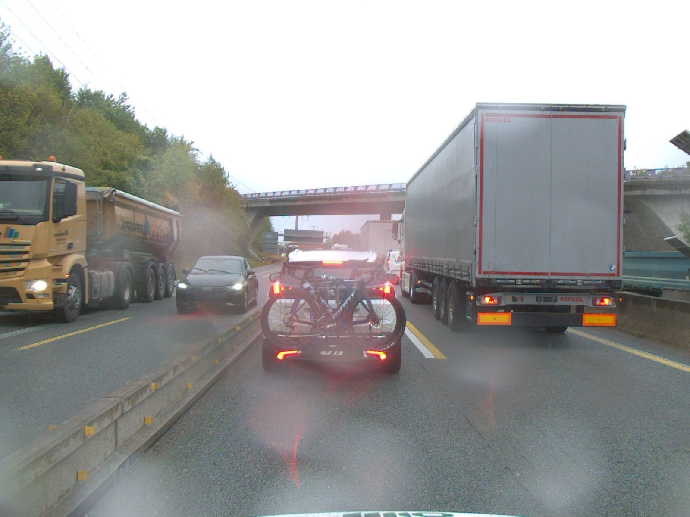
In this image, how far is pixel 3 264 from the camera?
14972mm

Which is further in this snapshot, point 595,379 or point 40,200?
point 40,200

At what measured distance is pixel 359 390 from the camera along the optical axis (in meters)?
7.76

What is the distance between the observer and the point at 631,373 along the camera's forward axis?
931cm

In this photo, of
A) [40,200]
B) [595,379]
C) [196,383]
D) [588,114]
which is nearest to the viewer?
[196,383]

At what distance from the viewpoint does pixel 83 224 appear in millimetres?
15869

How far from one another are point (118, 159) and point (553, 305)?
39216 mm

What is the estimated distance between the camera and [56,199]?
16922mm

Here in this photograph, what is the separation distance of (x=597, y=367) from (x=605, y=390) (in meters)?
1.74

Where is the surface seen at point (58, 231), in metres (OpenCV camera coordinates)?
(-6.12, -0.55, 15.00)

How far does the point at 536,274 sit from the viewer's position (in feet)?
37.7

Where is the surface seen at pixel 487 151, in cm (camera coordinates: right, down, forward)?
(236, -170, 1148)

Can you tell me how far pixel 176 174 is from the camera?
6106 centimetres

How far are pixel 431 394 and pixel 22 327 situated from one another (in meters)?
10.4

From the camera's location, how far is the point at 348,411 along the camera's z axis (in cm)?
774

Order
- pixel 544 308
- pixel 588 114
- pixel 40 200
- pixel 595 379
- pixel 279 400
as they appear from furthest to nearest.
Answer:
pixel 40 200 > pixel 544 308 > pixel 588 114 > pixel 595 379 > pixel 279 400

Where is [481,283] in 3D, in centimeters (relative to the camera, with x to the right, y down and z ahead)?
(228, 40, 1153)

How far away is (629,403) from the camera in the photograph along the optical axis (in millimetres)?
7394

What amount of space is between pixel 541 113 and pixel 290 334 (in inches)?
244

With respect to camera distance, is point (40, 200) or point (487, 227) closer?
point (487, 227)

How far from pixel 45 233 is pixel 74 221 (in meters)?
0.68

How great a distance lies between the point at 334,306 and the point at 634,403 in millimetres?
3512

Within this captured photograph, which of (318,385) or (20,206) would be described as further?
(20,206)
